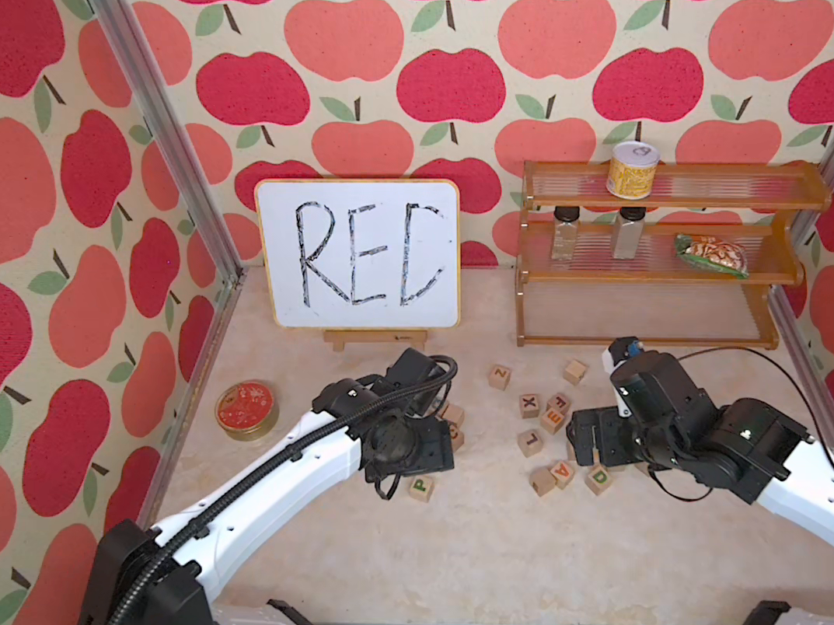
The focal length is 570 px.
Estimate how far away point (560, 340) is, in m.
1.086
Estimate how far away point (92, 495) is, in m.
0.825
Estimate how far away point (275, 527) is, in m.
0.491
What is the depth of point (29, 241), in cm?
70.3
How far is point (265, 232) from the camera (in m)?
0.991
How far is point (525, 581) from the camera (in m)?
0.833
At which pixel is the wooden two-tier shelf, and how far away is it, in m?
(711, 222), 1.163 m
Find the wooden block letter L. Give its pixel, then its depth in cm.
(530, 441), 94.1 cm
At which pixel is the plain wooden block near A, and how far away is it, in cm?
(542, 481), 90.9 cm
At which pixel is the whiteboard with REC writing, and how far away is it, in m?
(345, 253), 1.005 m
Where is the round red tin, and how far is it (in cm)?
(247, 407), 96.8 cm
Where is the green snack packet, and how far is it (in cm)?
(719, 255), 96.4 cm
